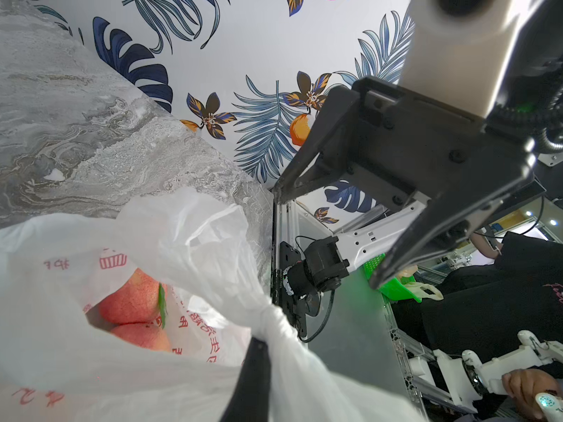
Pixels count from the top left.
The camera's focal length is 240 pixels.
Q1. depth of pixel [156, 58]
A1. Approximately 52.2 centimetres.

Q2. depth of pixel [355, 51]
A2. Approximately 51.0 centimetres.

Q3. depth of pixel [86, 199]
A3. Approximately 31.9 centimetres.

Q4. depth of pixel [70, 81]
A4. Approximately 38.8 centimetres.

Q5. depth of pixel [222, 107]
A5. Approximately 59.3 centimetres.

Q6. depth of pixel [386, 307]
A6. Approximately 88.4 centimetres.

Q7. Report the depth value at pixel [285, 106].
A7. That's 58.7 centimetres.

